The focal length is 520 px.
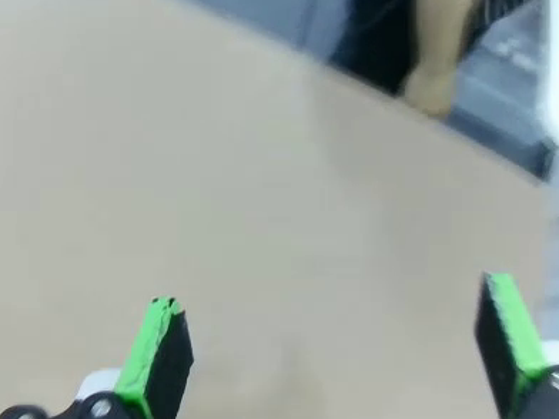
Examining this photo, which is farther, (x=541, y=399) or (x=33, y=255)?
(x=33, y=255)

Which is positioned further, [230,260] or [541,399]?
[230,260]

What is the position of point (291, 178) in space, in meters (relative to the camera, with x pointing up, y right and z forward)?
(0.030, 0.012, 0.513)

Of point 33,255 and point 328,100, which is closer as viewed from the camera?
point 33,255

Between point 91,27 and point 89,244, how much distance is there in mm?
239

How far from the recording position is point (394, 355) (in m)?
0.480

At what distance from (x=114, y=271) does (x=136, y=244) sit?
0.102 ft

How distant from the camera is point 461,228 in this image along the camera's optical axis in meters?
0.564

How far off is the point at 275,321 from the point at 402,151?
24.8 centimetres

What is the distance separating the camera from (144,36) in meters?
0.518

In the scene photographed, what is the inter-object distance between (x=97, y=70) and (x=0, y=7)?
0.462ft

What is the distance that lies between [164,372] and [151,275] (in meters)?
0.341

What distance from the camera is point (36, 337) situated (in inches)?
14.95

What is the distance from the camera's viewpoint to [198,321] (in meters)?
0.432

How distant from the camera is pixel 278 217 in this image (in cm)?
49.4

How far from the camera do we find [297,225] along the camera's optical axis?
497mm

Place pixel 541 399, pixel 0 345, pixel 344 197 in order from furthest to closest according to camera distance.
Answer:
pixel 344 197 → pixel 0 345 → pixel 541 399

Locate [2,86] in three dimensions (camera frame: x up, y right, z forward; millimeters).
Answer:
(118, -270, 444)

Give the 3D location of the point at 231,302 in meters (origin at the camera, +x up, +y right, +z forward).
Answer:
(-0.082, -0.041, 0.448)

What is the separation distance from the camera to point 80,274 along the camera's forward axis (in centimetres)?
41.2

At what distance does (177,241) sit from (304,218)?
126mm

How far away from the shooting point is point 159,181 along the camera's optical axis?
1.530 feet

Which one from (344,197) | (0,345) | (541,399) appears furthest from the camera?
(344,197)
